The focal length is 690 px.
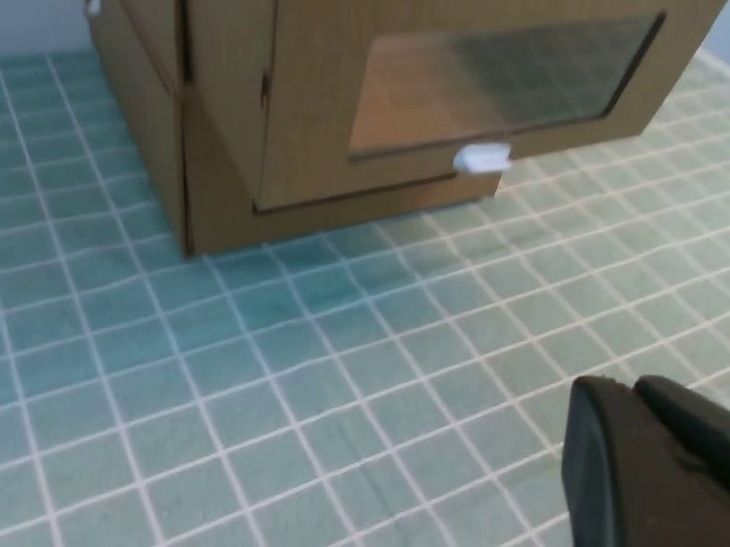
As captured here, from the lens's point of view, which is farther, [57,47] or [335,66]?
[57,47]

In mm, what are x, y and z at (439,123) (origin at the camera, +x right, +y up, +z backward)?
(45, 88, -381)

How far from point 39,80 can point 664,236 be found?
1.887ft

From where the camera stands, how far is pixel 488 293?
525mm

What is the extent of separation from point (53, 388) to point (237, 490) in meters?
0.131

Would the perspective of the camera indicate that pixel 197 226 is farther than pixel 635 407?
Yes

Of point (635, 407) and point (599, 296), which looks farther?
point (599, 296)

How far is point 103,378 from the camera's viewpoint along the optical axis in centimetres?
42.9

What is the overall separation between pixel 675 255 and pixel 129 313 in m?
0.441

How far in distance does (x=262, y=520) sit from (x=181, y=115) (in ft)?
0.787

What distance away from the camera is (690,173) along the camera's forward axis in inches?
26.66

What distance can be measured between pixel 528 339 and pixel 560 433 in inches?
3.05

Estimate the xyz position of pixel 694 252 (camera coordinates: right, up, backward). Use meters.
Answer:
(0.287, 0.026, -0.594)

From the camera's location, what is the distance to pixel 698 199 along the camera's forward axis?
648 mm

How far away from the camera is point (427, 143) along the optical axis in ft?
1.261

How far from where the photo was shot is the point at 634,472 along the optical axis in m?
0.084

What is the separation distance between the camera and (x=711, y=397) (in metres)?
0.486

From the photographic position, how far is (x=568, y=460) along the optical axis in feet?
0.381

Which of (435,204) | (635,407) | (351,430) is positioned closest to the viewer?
(635,407)

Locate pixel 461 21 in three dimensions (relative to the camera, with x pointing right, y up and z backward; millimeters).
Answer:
(49, 123, -326)

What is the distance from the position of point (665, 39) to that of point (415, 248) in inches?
8.87

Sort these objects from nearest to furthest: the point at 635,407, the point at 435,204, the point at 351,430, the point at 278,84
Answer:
the point at 635,407 → the point at 278,84 → the point at 351,430 → the point at 435,204

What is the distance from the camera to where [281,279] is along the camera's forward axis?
0.504m
